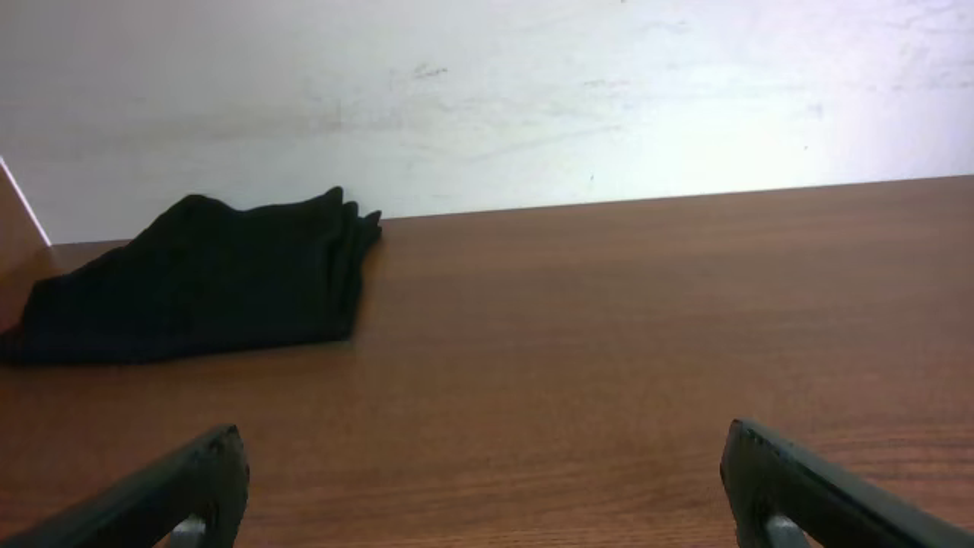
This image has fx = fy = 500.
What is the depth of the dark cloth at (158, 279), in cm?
47.3
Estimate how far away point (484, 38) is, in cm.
53.4
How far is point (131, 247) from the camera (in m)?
0.518
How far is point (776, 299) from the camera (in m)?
0.423
